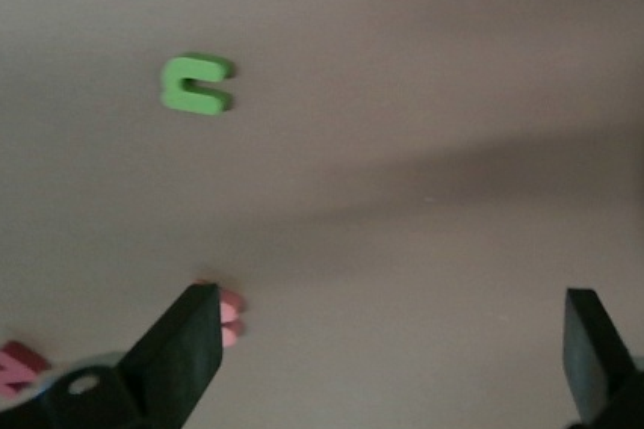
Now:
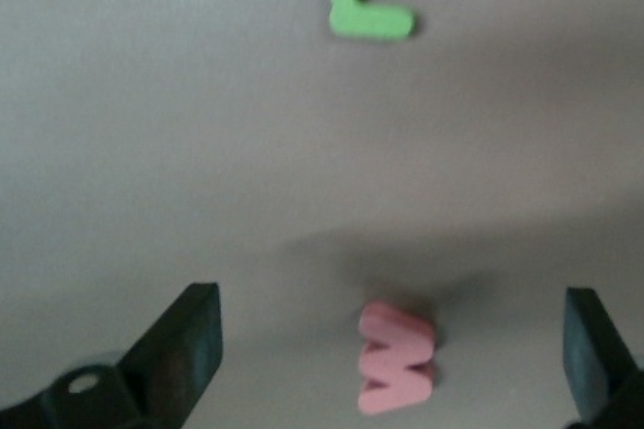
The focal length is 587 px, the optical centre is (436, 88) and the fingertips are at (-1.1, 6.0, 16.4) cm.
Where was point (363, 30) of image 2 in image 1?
[185, 109]
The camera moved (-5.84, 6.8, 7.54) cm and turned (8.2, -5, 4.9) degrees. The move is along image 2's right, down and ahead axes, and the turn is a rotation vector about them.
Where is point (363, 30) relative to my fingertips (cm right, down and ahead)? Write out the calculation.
Same point in image 1: (185, 109)
Lens distortion: small
Without the rotation = (185, 109) rotated by (-8.2, 5, -4.9) degrees = (246, 211)
Shift in y = 211 - 30 = 181 px
Pixels from centre = 211 - 88 = 123 px
Depth = (focal length · move down - pixels from centre · move ahead) / shift = (587 · 6.8 - 123 · 7.54) / 181 = (3991.6 - 927.42) / 181 = 3064.18 / 181 = 16.9 cm
Right of the camera = (x - centre x) · depth / focal length = (363 - 436) · 16.9 / 587 = -2.1 cm
Down from the camera = (y - centre y) · depth / focal length = (30 - 88) · 16.9 / 587 = -1.7 cm
Offset = (right, down, depth) - fingertips = (-2.1, -1.7, 16.9) - (-1.1, 6.0, 16.4) = (-1.0, -7.7, 0.5) cm
Between the fingers? no
